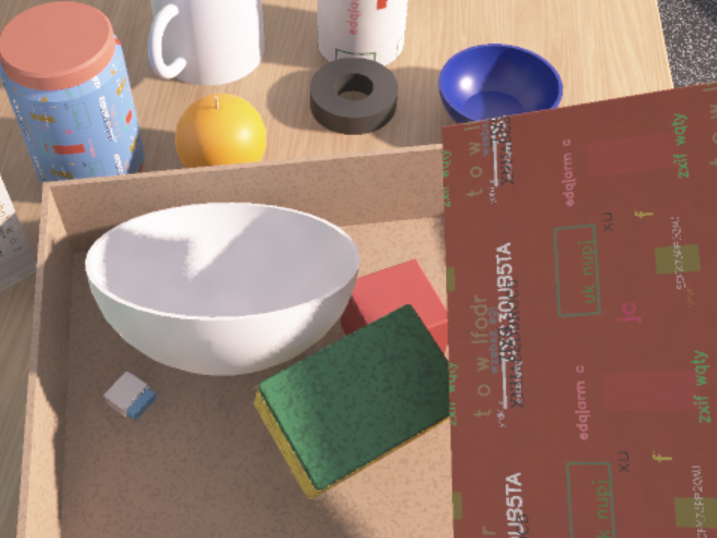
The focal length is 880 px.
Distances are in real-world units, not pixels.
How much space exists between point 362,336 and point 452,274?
0.065m

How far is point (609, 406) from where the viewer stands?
0.421 metres

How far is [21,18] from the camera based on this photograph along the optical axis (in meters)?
0.595

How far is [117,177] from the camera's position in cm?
58.0

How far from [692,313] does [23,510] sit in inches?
13.41

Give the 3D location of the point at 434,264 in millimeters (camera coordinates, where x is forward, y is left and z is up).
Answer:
(637, -54, 3)

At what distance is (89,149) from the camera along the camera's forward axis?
0.616 metres

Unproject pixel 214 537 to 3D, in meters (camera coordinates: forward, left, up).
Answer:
(0.510, 0.084, -0.158)

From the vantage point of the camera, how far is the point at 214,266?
0.604 m

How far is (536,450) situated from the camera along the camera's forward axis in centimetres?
42.8

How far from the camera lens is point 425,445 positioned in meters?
0.553

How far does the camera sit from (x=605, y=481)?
415 millimetres

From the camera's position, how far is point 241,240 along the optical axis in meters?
0.608

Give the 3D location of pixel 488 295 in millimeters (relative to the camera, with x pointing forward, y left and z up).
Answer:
(453, -65, -14)

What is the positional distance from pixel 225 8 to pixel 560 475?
1.470 feet

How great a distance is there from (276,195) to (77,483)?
23.4cm
